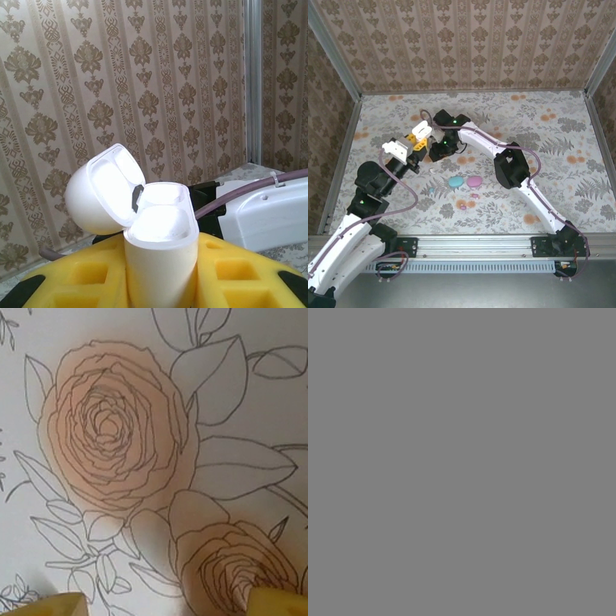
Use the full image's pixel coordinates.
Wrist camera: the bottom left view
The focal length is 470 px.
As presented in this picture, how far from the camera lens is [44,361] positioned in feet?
0.359

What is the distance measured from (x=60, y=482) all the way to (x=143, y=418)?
2.9cm

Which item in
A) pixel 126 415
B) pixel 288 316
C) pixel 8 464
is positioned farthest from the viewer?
pixel 8 464

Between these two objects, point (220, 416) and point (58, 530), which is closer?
point (220, 416)

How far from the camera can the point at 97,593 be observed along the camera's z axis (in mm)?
117

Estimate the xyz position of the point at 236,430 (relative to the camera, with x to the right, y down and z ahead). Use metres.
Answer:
(0.015, -0.006, 0.089)

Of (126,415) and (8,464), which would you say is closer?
(126,415)

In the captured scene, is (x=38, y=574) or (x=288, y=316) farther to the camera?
(x=38, y=574)

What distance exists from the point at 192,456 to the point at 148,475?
0.012 metres

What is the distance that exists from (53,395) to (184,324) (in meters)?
0.038

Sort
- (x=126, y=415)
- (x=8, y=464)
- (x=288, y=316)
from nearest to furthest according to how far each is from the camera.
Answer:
(x=288, y=316) → (x=126, y=415) → (x=8, y=464)

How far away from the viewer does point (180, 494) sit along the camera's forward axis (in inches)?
3.86

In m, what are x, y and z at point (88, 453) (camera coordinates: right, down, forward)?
(-0.015, -0.002, 0.108)

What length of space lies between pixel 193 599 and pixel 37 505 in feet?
0.152

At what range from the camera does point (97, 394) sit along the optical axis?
103mm

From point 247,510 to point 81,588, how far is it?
5.1 centimetres

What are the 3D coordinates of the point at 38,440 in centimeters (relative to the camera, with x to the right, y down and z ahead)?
(-2.8, -0.5, 11.6)

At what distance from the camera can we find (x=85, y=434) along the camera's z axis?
10.8 cm

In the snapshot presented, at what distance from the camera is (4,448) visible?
12.3 centimetres

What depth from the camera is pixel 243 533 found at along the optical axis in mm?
93

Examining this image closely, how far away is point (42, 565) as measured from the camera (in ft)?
0.410

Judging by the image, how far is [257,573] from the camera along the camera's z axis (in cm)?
9.3

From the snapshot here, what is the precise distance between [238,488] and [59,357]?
50mm
